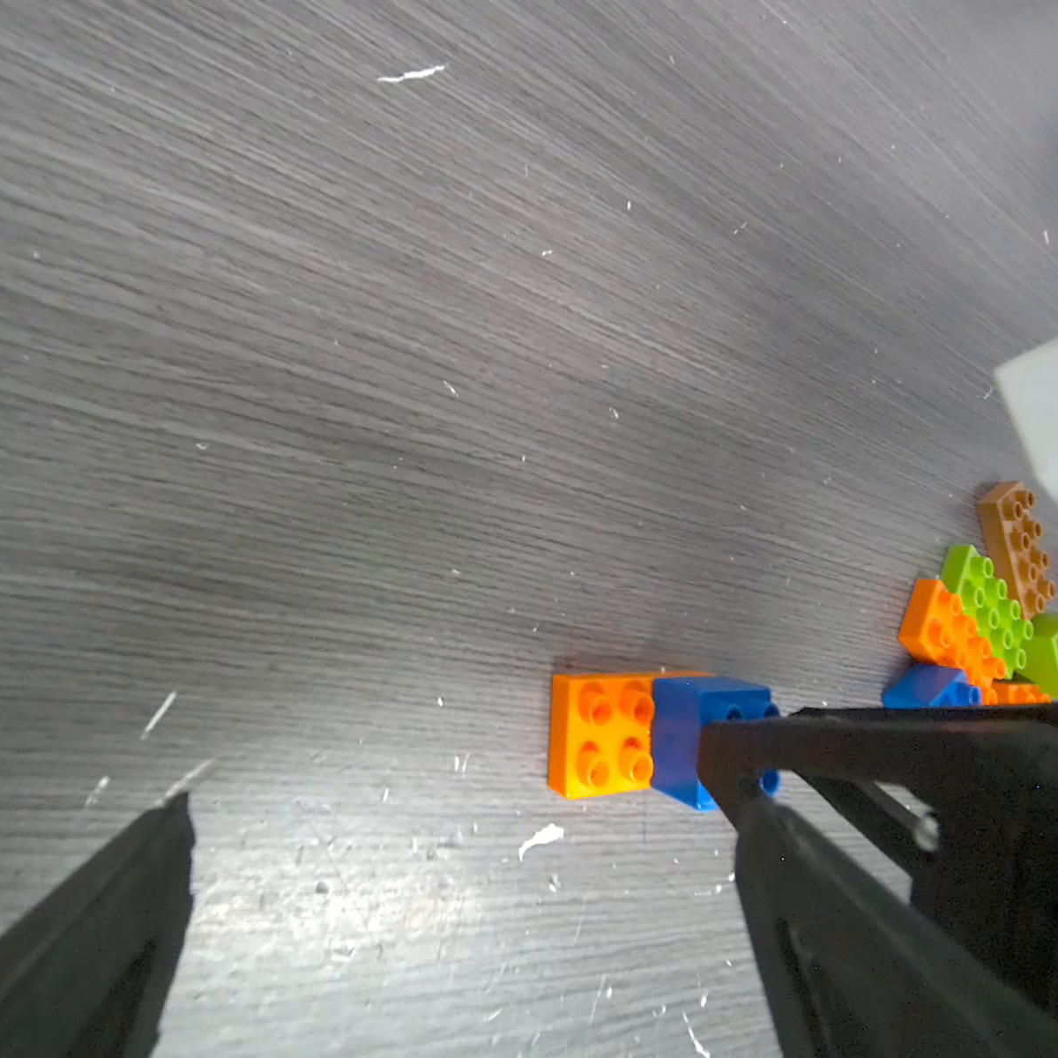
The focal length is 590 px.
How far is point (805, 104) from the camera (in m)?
0.265
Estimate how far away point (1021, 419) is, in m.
0.112
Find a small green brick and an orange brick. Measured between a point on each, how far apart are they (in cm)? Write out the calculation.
Small green brick: pixel (965, 575), depth ≈ 28.5 cm
Orange brick: pixel (601, 707), depth ≈ 17.6 cm
Offset in the image plane ≈ 20.5 cm
Depth offset = 28.5 - 17.6 = 10.9 cm
Straight-line distance = √(offset in the image plane² + depth offset²) = √(20.5² + 10.9²) = 23.2 cm
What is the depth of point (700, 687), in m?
0.173
